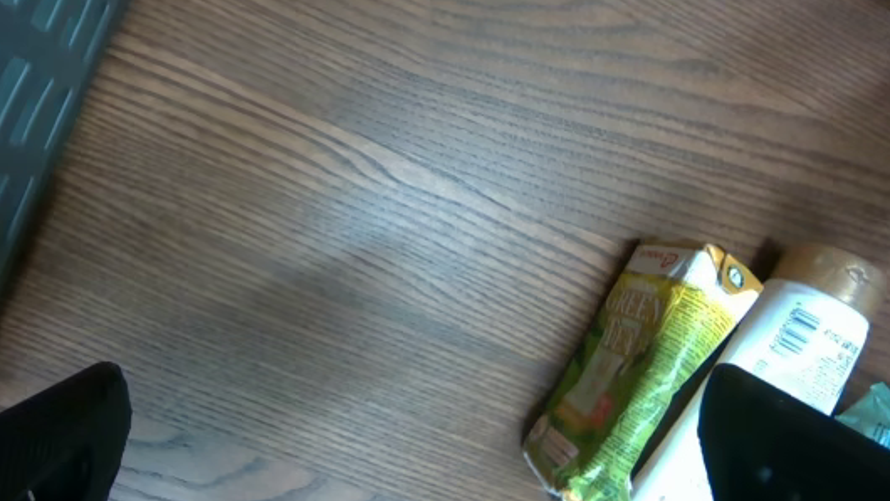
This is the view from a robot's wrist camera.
Query: For the green packet at pixel <684, 293>, what's the left/right correction for the gripper (m)?
Result: right 0.125
Query: Distance the end effector must still advance to draw level with the small barcode at pixel <800, 326> (m)?
Result: 0.143
Query: How far across, left or right, is the small barcode at pixel <800, 326> from the jaws (m)?
Result: right 0.196
Query: Determine if the end effector, advanced 0.06 m along its pointing direction, would still be short of the green packet at pixel <684, 293>.
Result: yes
